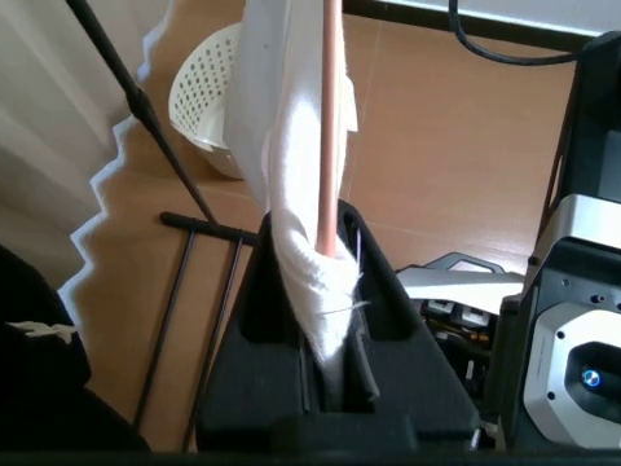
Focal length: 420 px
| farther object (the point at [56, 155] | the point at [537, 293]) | point at [56, 155] |
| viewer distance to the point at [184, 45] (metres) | 1.5 |
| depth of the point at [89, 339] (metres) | 1.3 |
